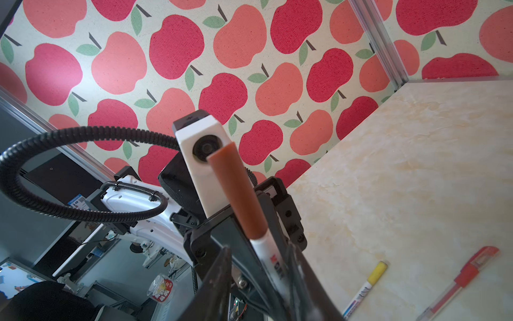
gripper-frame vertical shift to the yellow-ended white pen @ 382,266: down 0.210m
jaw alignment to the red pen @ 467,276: right 0.280m, down 0.157m
